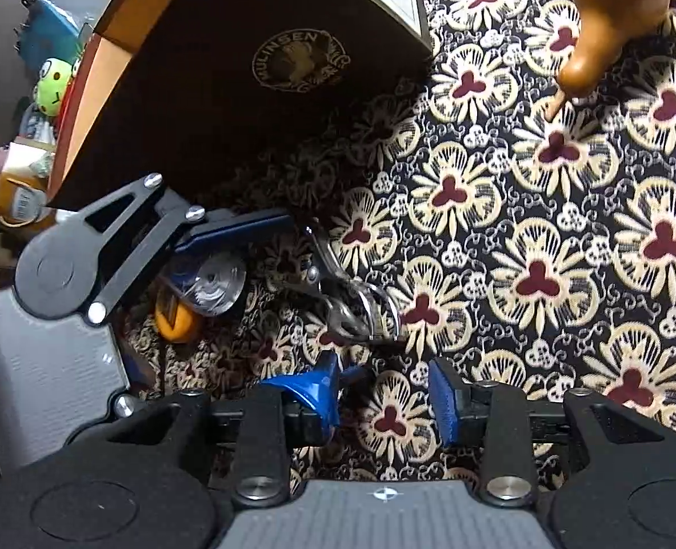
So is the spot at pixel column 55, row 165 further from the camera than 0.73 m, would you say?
no

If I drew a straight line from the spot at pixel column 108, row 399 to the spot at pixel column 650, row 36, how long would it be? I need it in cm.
Around 24.4 cm.

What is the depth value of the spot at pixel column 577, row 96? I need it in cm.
11.9 cm.

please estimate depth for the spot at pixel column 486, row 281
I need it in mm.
Approximately 151 mm.

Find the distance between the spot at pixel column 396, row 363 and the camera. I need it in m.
Approximately 0.174 m.

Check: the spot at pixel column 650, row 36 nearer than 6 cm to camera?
no

